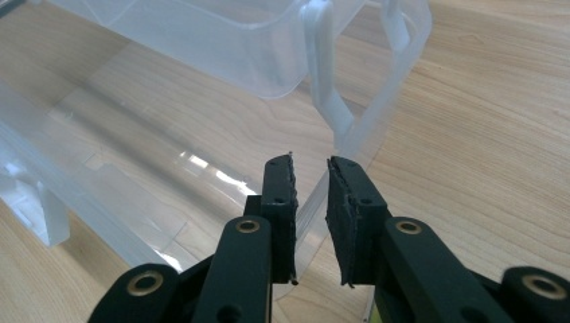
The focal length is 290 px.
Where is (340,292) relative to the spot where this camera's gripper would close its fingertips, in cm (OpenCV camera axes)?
(2.7, 7.4, 7.1)

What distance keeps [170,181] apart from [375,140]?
169 millimetres

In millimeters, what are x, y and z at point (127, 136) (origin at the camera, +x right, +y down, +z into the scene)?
(-146, -24, 271)

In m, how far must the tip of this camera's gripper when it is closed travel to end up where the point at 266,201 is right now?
0.035

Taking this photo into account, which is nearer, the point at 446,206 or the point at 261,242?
the point at 261,242

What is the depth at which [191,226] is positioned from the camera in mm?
219

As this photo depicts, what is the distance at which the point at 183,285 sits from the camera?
2.46 inches

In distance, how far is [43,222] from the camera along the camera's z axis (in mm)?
160

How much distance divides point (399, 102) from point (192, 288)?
23.3 cm

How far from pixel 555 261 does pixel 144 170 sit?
29.9cm

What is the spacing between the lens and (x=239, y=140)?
0.825 feet

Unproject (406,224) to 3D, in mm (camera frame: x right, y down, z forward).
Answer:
(31, 15, 73)

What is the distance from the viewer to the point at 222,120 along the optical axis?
0.868ft

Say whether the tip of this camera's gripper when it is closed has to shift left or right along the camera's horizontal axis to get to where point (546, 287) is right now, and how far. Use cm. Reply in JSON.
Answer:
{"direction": "right", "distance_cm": 4.2}

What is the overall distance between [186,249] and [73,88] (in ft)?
0.785

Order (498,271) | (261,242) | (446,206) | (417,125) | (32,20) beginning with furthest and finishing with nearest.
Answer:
(32,20) → (417,125) → (446,206) → (498,271) → (261,242)

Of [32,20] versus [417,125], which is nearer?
[417,125]

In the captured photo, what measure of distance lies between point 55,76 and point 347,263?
39.4 cm

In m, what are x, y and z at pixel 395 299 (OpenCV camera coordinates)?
(0.025, 0.031, 0.066)

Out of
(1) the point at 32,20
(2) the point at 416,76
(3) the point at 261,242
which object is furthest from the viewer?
(1) the point at 32,20

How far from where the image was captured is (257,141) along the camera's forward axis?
0.248 meters

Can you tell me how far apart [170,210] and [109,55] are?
0.734 ft

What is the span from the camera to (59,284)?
0.210 m

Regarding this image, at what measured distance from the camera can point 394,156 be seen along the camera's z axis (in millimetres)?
224

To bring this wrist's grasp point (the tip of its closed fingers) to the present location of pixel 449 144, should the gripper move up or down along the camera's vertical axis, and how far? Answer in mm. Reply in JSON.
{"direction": "up", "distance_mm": 22}

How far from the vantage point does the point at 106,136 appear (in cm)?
27.4

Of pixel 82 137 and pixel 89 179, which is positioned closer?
pixel 89 179
